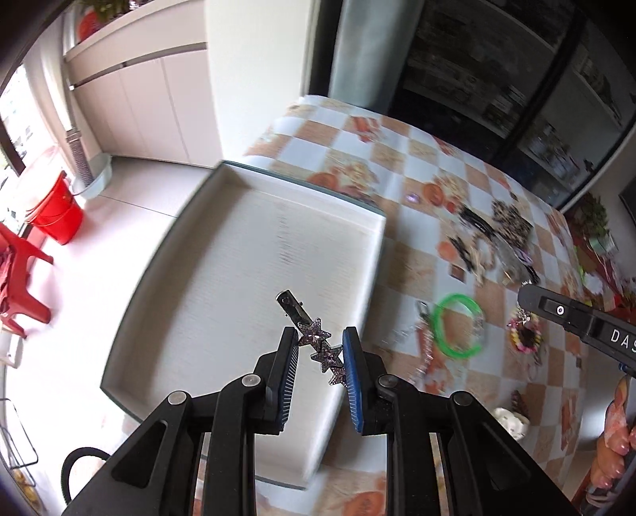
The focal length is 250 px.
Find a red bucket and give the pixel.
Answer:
[56,206]

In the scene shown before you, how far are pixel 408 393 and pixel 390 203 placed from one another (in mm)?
295

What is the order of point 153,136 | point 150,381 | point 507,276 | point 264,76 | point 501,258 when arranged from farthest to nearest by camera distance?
point 153,136 → point 264,76 → point 501,258 → point 507,276 → point 150,381

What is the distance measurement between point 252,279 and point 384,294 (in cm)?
14.3

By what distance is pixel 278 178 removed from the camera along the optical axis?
0.270 metres

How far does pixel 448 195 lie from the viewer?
350mm

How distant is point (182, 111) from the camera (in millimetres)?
673

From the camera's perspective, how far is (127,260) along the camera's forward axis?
804mm

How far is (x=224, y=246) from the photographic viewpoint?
253mm

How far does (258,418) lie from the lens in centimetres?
6.3

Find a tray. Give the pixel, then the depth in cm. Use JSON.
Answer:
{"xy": [223, 278], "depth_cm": 23.8}

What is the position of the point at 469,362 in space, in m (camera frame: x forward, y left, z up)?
(0.238, -0.177, -0.109)

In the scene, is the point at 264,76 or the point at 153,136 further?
the point at 153,136

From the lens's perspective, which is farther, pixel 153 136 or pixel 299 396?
pixel 153 136

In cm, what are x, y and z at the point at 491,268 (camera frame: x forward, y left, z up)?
(29.9, -25.2, 0.3)

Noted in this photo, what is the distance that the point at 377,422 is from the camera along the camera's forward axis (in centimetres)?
6.3

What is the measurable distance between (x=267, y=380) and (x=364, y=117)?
0.497 meters

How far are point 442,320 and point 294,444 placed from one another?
208 millimetres

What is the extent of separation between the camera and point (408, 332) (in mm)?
247
